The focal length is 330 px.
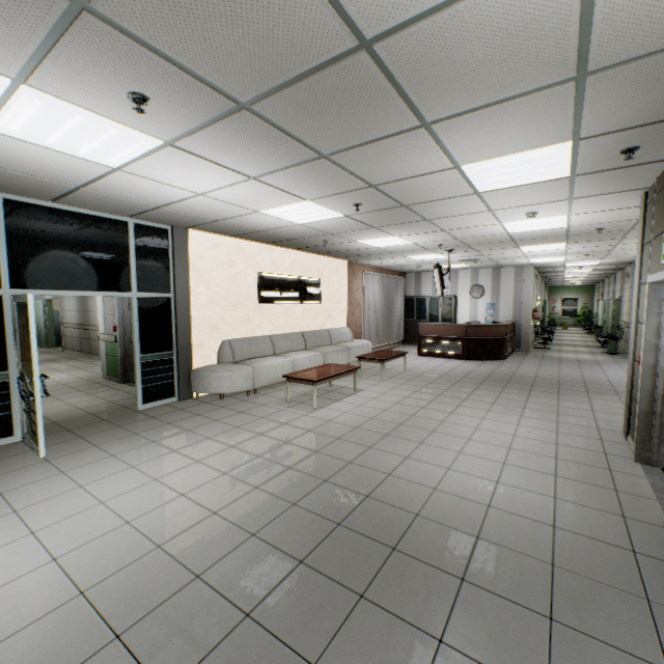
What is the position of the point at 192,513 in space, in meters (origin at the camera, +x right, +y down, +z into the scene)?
(-1.25, 1.62, 2.96)

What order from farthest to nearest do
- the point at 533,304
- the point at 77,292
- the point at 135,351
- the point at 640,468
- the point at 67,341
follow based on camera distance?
the point at 533,304, the point at 67,341, the point at 135,351, the point at 77,292, the point at 640,468

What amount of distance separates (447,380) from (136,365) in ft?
21.9

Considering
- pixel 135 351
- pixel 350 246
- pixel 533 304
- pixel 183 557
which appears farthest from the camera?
pixel 533 304

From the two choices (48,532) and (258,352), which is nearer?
(48,532)

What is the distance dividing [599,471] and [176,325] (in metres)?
6.65

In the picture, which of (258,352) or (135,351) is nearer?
(135,351)

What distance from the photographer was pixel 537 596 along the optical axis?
212 centimetres

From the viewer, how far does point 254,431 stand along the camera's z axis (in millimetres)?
4875

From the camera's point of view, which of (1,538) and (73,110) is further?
(1,538)

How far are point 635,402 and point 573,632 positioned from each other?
3511 millimetres

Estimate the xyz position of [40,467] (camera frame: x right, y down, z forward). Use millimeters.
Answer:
(-3328, 1548, 3797)

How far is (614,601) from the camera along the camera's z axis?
82.0 inches

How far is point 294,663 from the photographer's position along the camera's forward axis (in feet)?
5.65

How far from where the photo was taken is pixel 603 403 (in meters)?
6.24

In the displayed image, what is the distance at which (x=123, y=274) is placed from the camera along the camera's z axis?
555 centimetres

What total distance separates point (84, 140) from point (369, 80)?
2.54m

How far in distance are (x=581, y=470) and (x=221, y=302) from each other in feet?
21.4

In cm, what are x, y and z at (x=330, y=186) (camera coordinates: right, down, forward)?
(-2, -178, 405)

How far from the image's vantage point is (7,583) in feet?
7.27

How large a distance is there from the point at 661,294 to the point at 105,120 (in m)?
5.67

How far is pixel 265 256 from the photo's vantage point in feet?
26.4

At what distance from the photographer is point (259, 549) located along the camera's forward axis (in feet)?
8.29
